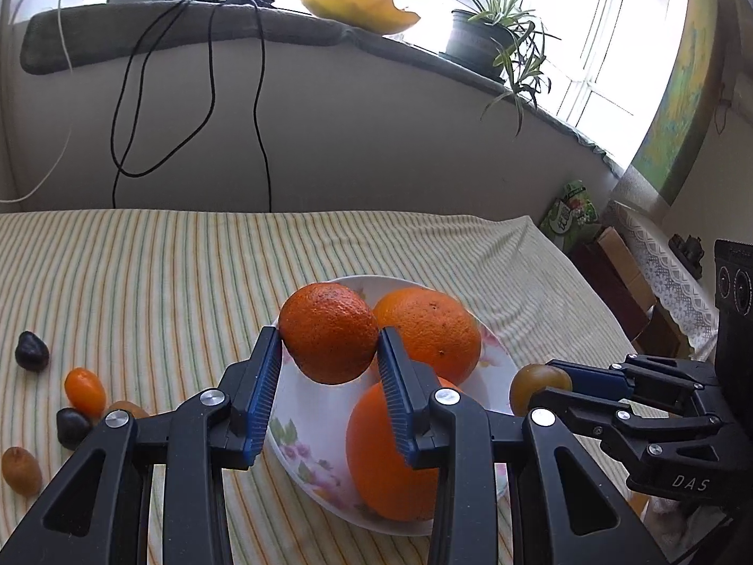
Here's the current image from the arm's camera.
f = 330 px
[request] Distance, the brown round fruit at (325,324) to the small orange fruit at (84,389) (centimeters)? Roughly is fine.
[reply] approximately 14 cm
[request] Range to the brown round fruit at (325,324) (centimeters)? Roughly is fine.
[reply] approximately 11 cm
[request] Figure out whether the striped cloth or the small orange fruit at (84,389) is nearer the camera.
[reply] the small orange fruit
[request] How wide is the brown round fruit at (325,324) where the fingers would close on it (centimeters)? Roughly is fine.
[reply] approximately 3 cm
